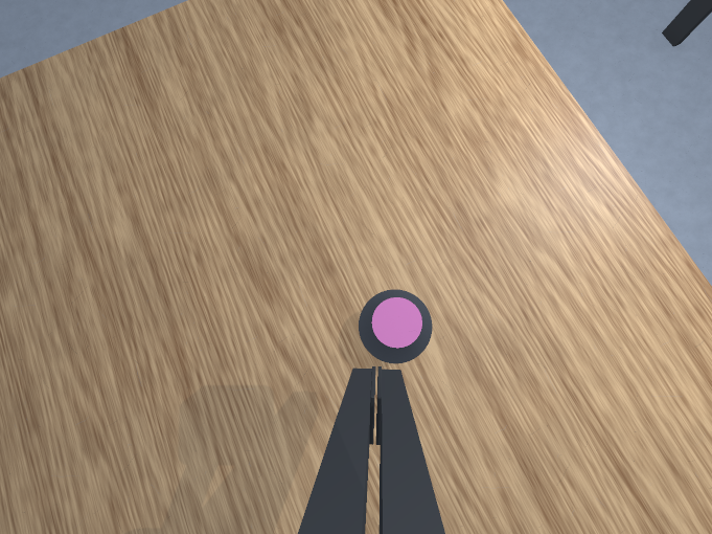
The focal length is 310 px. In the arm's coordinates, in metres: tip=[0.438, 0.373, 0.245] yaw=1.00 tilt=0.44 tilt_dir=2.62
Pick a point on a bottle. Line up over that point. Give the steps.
Bottle: at (395, 326)
Going straight down, the gripper lands at: (381, 361)
Gap right in the image: about 0.009 m
Gap up in the image: about 0.026 m
Image right, in the arm's axes = (cos(yaw), sin(yaw)) = (cos(1.00), sin(1.00)) = (0.540, 0.841)
Image up, in the arm's axes = (-sin(yaw), cos(yaw)) = (-0.841, 0.540)
Move = gap right * image right + gap up * image up = 0.009 * (0.540, 0.841) + 0.026 * (-0.841, 0.540) = (-0.017, 0.022) m
Target = tip + move = (0.438, 0.373) + (-0.017, 0.022) = (0.421, 0.395) m
Length of the move = sqrt((-0.017)^2 + 0.022^2) = 0.028 m
Lined up before moving (within 0.02 m)? 0.028 >= 0.02, so no
